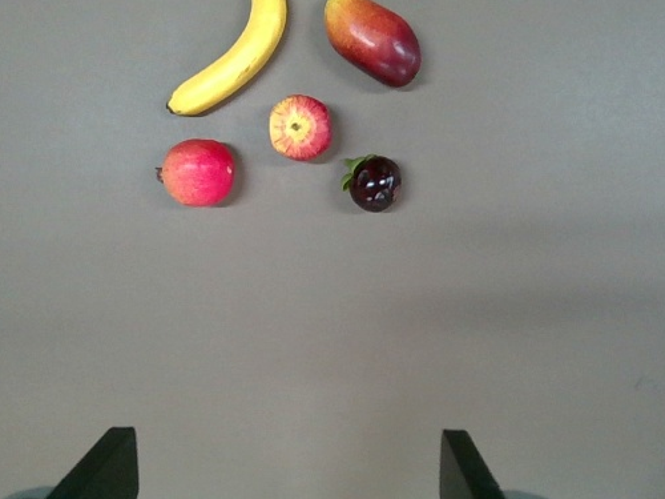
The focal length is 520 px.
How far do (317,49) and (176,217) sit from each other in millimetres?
258

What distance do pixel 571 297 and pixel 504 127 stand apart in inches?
8.54

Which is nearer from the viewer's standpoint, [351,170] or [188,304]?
[351,170]

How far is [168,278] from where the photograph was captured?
64.0 centimetres

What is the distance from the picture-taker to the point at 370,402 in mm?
654

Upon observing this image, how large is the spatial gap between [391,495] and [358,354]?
7.96 inches

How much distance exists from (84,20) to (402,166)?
40.6 cm

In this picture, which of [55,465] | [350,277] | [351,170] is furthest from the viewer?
[55,465]

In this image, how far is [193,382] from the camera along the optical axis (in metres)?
0.662

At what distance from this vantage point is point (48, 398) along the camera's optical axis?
2.219 feet

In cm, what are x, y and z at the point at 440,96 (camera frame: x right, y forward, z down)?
(12.2, 58.8, -17.3)

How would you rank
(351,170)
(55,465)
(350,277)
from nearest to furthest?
(351,170), (350,277), (55,465)

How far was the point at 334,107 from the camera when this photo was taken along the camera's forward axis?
597 mm

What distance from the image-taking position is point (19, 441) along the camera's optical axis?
2.262 ft

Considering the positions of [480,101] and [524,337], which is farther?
[524,337]

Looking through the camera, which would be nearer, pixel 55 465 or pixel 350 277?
pixel 350 277

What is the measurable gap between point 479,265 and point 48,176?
0.535 metres

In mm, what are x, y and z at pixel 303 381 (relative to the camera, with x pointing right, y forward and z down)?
(-37, 654, 168)

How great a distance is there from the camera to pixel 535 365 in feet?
2.079

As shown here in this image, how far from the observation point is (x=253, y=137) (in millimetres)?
608

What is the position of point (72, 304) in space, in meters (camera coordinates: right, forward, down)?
(-0.335, 0.652, 0.070)

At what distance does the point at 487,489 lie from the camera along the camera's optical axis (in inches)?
4.58

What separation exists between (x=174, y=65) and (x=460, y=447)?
0.576 m
